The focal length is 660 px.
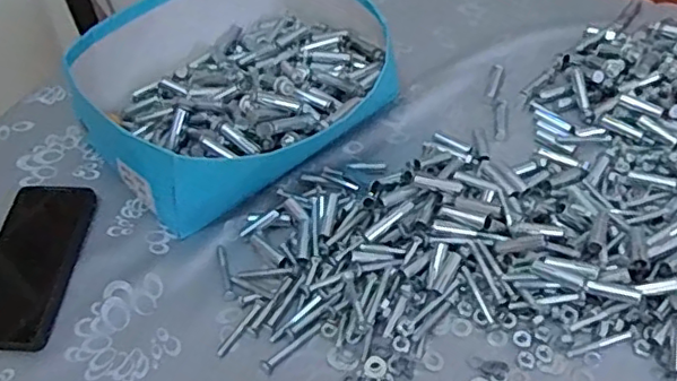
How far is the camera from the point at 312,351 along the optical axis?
1.664 ft

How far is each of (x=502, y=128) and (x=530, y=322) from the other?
220mm

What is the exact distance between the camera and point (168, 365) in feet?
1.666

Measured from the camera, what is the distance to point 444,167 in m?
0.604

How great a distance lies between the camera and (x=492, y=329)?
516mm

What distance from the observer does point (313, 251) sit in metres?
0.552

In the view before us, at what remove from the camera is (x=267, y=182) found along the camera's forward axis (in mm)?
605

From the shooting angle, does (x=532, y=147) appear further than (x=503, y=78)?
No

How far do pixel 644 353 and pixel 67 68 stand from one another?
1.808 feet

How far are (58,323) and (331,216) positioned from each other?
0.245m

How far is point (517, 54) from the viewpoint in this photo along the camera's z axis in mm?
735

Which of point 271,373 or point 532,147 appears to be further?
point 532,147

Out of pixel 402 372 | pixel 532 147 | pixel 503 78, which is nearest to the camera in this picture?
pixel 402 372

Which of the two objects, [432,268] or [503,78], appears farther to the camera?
[503,78]

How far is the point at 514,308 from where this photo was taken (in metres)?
0.520

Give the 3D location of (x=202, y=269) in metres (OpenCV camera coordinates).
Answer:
(-0.118, 0.069, 0.563)

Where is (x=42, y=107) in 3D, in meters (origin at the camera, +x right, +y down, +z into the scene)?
(-0.322, -0.090, 0.704)

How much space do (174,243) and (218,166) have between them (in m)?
0.103

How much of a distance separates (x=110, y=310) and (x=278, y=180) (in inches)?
7.63

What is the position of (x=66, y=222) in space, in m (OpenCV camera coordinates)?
(-0.252, 0.029, 0.595)

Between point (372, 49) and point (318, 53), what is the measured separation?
6.1cm

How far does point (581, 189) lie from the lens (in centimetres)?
58.9

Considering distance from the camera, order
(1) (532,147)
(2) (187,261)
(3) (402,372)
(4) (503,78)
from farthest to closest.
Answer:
(4) (503,78) → (1) (532,147) → (2) (187,261) → (3) (402,372)
